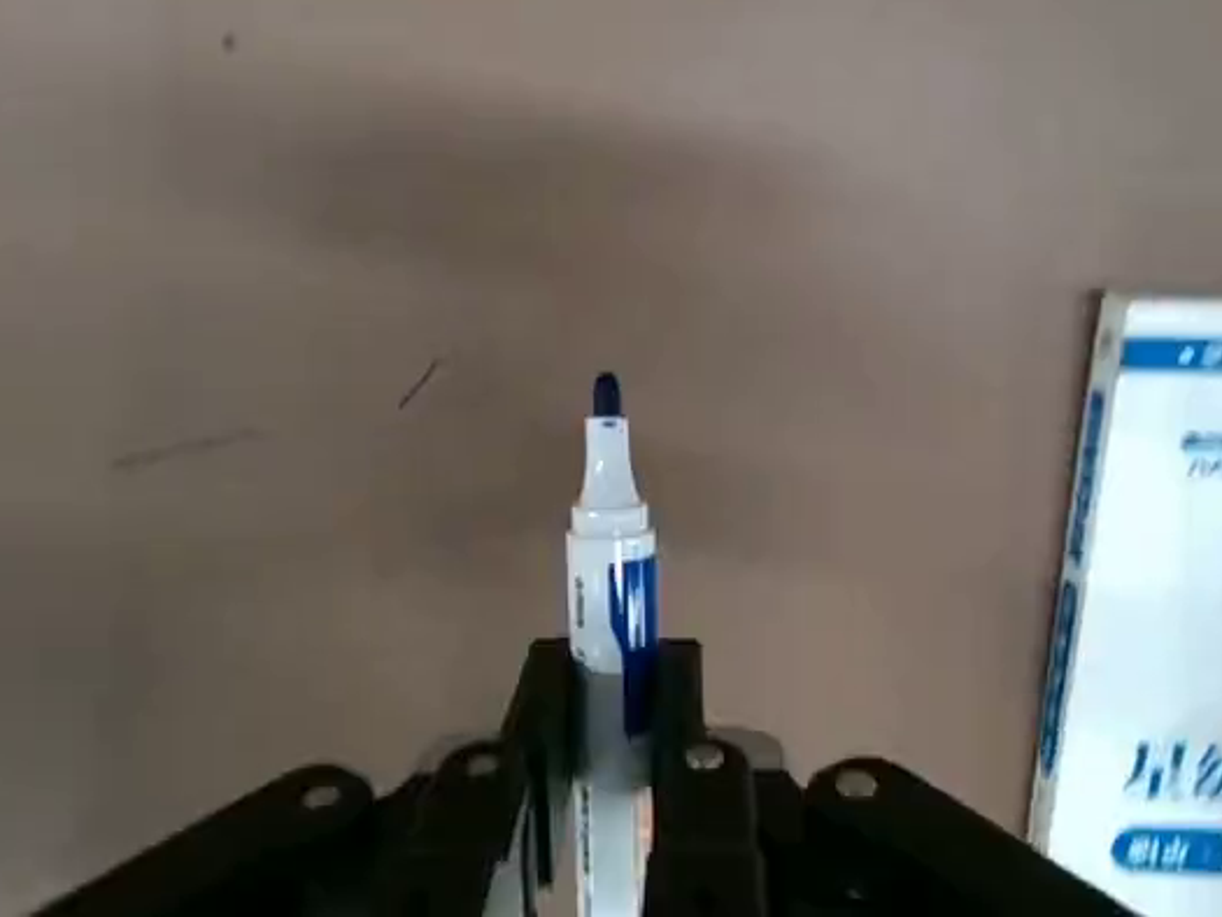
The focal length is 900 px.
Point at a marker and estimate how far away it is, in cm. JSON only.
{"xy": [613, 543], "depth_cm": 14.0}
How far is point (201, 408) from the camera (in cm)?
24.8
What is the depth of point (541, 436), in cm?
24.5
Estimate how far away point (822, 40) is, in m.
0.219
